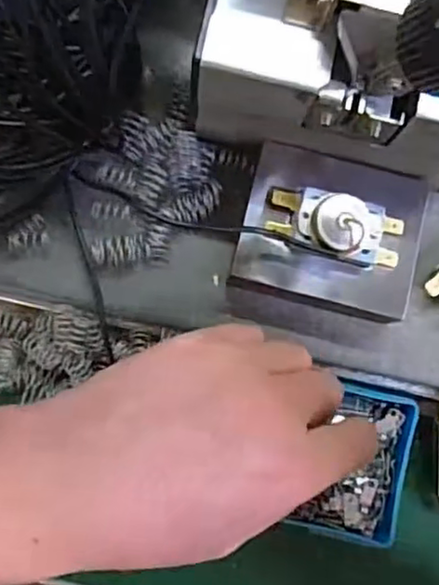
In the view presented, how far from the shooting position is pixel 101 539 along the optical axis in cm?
20.9

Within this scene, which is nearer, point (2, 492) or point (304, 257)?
point (2, 492)

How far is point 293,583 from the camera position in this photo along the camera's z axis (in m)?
0.331

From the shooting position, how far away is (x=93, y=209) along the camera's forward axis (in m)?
0.301

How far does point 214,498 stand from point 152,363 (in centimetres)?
5.2

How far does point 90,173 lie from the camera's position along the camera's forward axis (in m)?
0.298

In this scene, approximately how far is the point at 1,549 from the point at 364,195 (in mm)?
204

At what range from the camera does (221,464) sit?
0.710 ft

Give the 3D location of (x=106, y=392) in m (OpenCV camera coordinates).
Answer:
(-0.039, 0.034, 0.225)

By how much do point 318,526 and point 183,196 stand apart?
17.0cm

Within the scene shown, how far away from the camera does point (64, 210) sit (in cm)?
29.7

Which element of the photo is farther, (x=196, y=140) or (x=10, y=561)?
(x=196, y=140)

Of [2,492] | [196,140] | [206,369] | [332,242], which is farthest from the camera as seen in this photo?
[196,140]

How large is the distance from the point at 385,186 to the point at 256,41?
9.4 cm

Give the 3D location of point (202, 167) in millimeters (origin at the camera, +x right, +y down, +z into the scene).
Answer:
(-8, -59, 300)

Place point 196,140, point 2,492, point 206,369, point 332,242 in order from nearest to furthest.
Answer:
point 2,492, point 206,369, point 332,242, point 196,140

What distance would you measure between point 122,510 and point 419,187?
190 millimetres

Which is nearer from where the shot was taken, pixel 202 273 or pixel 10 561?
pixel 10 561

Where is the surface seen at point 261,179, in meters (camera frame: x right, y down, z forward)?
(0.019, -0.052, 0.288)

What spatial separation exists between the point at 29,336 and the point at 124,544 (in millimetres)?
137

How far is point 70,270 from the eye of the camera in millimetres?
301

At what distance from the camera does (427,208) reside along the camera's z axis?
0.962ft

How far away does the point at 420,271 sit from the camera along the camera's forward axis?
30.5 centimetres
